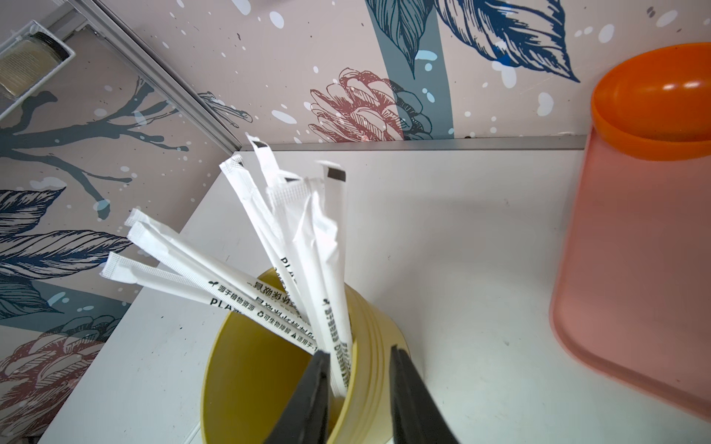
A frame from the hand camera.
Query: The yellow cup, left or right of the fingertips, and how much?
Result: left: 8.0 cm
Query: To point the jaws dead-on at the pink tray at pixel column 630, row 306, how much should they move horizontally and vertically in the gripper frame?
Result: right: 22.3 cm and down: 6.3 cm
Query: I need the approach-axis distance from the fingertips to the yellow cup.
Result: 6.3 cm
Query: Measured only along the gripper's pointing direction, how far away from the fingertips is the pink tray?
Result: 9.2 cm
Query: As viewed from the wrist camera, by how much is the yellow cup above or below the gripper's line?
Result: down: 9.3 cm
